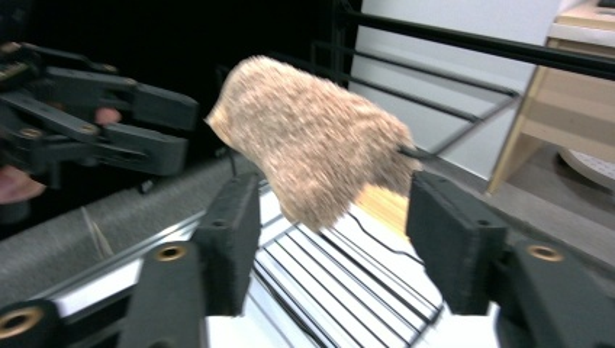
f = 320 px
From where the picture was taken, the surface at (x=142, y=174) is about 146.4 cm away.
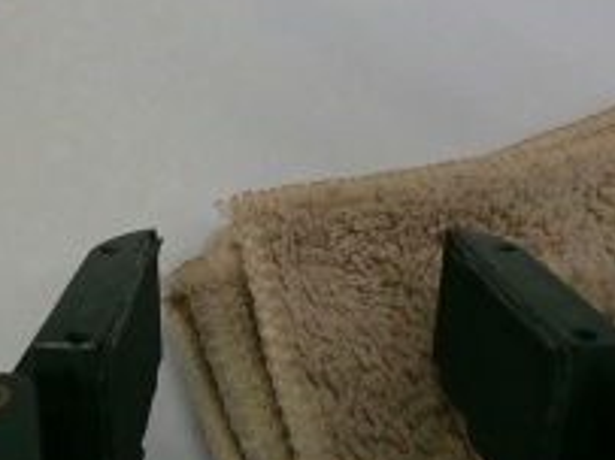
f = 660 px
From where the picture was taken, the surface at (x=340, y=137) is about 14.7 cm away.
